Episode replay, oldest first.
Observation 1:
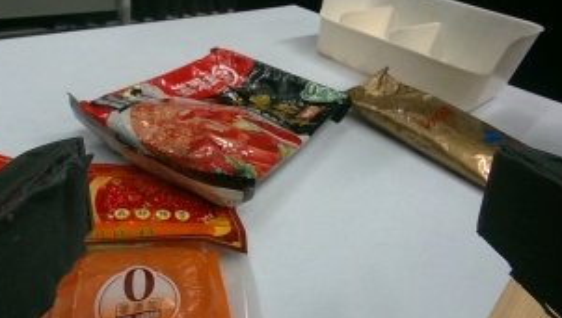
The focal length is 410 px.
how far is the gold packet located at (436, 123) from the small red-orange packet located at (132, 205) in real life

About 27.0 cm

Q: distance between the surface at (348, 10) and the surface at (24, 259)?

About 56.9 cm

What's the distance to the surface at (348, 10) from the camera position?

About 56.7 cm

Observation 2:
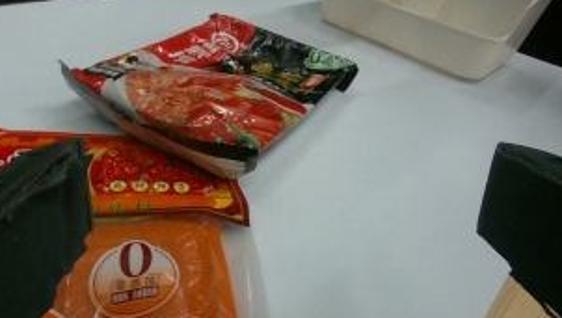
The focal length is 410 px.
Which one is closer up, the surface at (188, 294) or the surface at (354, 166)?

The surface at (188, 294)

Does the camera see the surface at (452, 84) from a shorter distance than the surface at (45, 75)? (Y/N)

N

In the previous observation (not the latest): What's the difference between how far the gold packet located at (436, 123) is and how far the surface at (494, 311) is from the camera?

About 13.0 cm

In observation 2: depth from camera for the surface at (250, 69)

About 34.4 cm

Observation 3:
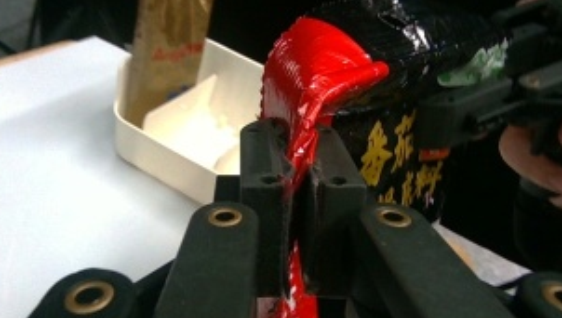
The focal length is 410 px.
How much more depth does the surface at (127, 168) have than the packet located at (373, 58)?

About 25.5 cm

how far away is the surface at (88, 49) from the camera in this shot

About 50.5 cm

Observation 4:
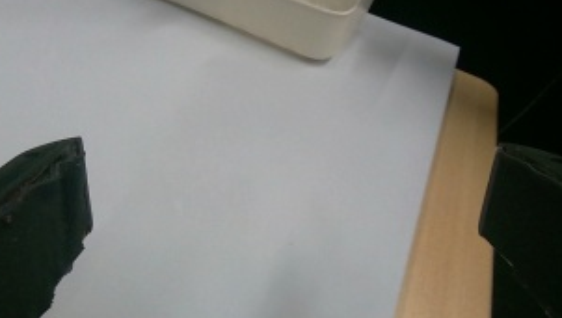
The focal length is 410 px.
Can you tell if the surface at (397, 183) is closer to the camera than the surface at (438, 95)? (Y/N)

Y

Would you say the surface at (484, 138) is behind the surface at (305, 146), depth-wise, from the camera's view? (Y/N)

Y

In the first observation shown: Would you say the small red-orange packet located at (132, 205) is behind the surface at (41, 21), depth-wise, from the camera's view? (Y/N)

N

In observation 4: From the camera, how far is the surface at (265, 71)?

About 33.2 cm

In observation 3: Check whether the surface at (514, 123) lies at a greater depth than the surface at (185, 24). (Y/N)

N

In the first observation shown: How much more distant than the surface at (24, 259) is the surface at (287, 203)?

About 21.6 cm

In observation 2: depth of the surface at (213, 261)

About 18.7 cm

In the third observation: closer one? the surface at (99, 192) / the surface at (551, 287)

The surface at (551, 287)

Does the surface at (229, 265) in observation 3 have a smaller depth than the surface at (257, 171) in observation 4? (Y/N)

Y

